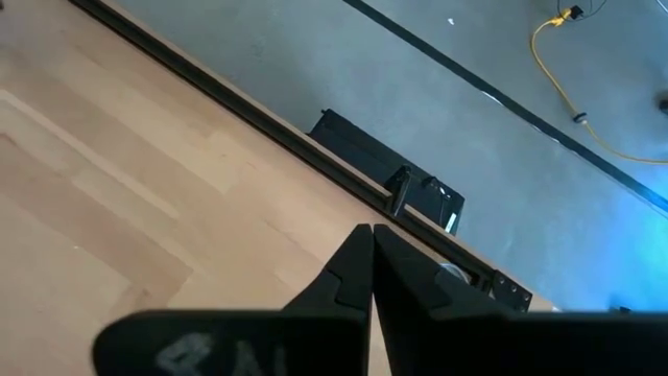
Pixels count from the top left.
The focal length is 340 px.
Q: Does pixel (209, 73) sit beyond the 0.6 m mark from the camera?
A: No
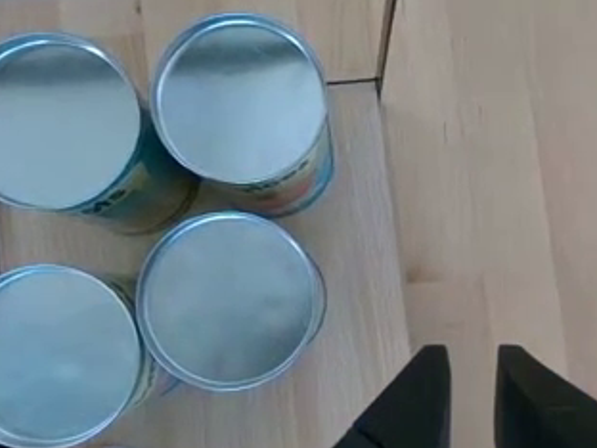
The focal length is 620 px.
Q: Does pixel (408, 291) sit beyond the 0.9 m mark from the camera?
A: No
